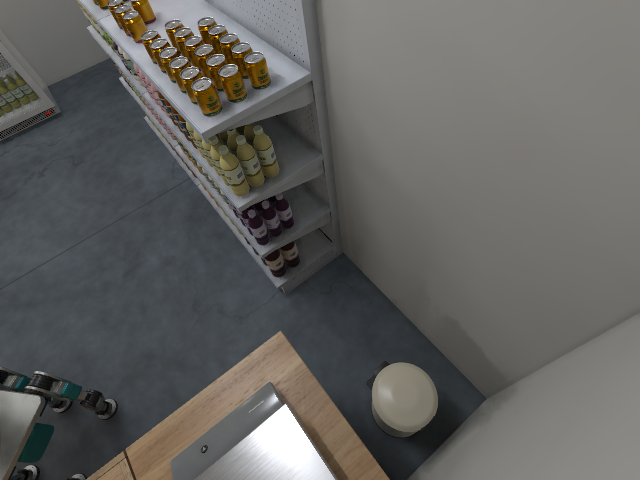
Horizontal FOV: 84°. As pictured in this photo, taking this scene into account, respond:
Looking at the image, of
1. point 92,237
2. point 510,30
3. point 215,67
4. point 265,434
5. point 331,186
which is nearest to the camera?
point 510,30

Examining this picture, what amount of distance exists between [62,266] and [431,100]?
8.236ft

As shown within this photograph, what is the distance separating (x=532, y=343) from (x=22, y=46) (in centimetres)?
454.1

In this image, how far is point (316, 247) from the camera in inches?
80.69

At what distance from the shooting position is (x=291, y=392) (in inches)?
37.85

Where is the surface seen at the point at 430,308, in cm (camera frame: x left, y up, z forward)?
(-49.3, -30.6, 158.5)

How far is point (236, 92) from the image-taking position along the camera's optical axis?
1.07 metres

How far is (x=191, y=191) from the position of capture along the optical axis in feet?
8.45

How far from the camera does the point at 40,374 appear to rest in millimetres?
1437

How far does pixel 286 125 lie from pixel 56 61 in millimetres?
3344

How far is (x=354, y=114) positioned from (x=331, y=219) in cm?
72.3

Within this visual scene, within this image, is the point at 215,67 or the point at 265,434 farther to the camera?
the point at 215,67

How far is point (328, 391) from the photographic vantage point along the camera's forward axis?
174.8cm

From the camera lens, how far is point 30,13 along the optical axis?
3.16 metres

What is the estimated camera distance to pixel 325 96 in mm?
1249

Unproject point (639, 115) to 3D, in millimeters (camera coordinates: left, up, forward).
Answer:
(-483, 188, 537)

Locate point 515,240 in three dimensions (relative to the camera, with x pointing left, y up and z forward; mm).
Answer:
(-498, -1, 904)

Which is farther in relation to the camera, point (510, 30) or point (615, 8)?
point (510, 30)

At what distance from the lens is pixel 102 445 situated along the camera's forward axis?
5.669ft

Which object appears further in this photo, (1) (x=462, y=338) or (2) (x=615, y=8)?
(1) (x=462, y=338)

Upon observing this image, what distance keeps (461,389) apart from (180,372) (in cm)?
142.3

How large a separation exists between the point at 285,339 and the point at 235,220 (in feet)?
2.92

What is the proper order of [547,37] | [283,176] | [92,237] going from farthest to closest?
[92,237], [283,176], [547,37]
